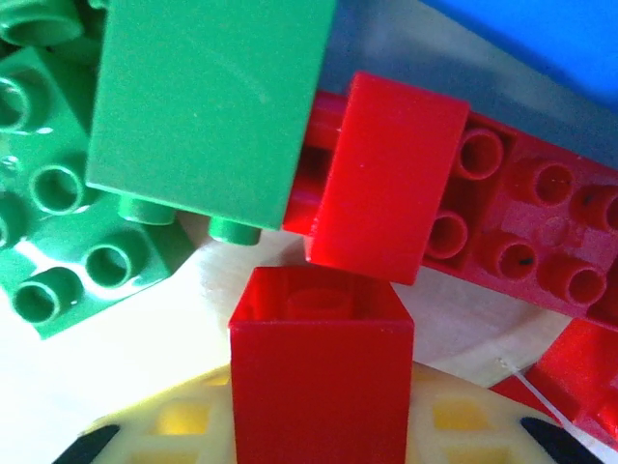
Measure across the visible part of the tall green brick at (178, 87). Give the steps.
True size ≈ 3.2 cm
Endpoints: (99, 70), (308, 117)
Size in the image = √((308 - 99)² + (117 - 70)²) = 214 px
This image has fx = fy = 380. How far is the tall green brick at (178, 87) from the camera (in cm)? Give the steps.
Distance from the camera = focal length × true size / size in the image = 380 × 3.2 / 214 = 5.7 cm
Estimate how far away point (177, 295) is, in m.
0.096
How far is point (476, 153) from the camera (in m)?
0.072
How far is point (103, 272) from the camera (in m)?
0.072
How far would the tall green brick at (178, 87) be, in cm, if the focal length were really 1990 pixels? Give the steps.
Distance from the camera = focal length × true size / size in the image = 1990 × 3.2 / 214 = 29.8 cm
